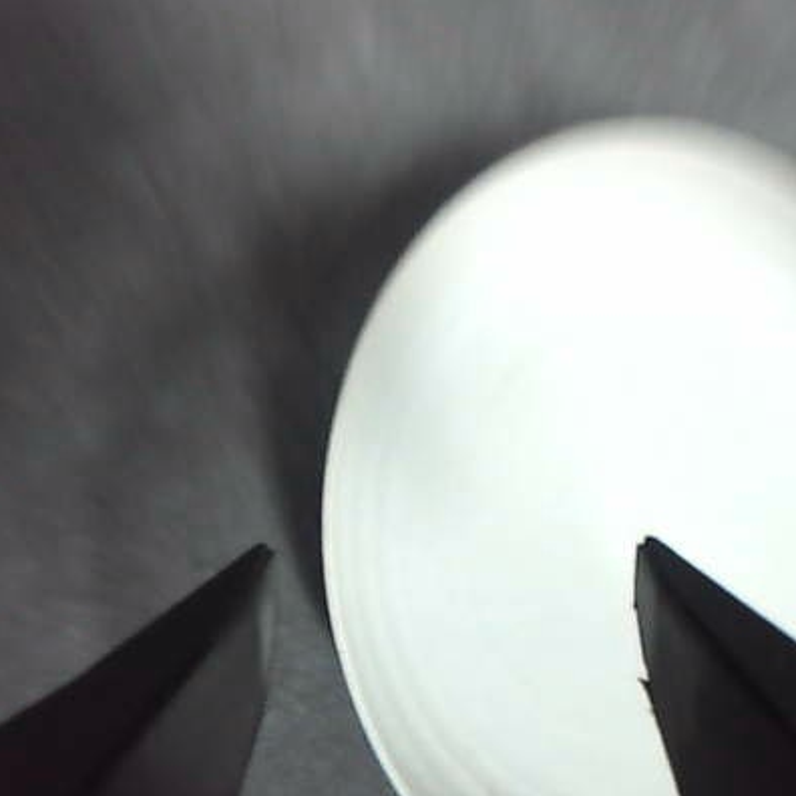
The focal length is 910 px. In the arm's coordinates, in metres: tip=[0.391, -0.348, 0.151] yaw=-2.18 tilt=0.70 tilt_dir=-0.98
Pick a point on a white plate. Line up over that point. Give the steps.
White plate: pixel (668, 449)
Spot straight below the gripper: (348, 589)
Offset right in the picture ≈ 0.098 m
Offset up in the picture ≈ 0.040 m
Picture right, in the arm's axes = (cos(yaw), sin(yaw)) = (cos(-2.18), sin(-2.18)) = (-0.572, -0.820)
Picture up, in the arm's axes = (-sin(yaw), cos(yaw)) = (0.820, -0.572)
Move = offset right × picture right + offset up × picture up = 0.098 × (-0.572, -0.820) + 0.040 × (0.820, -0.572) = (-0.023, -0.103) m
Target = tip + move = (0.391, -0.348) + (-0.023, -0.103) = (0.368, -0.451) m
Length of the move = √((-0.023)² + (-0.103)²) = 0.106 m
Already lined up (within 0.02 m)? 0.106 ≥ 0.02, so no
